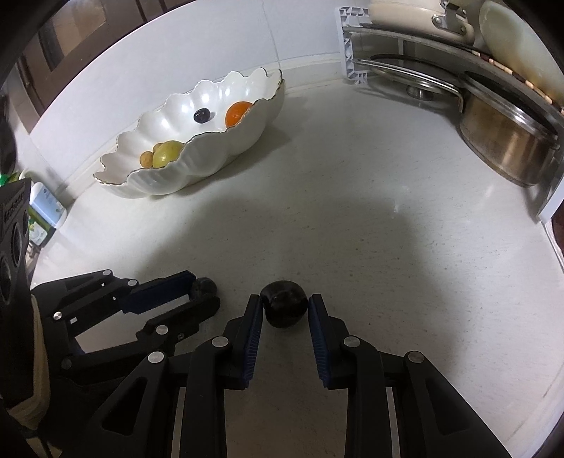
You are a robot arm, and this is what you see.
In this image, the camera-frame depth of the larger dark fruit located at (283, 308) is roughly 12 cm.
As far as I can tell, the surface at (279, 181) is 20 cm from the camera.
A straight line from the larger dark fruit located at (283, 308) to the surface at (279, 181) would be 13 cm long.
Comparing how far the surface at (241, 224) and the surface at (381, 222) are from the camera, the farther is the surface at (241, 224).
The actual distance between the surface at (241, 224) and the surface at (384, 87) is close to 39 cm.
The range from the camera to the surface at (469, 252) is 13 cm.
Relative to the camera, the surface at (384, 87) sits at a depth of 31 cm.
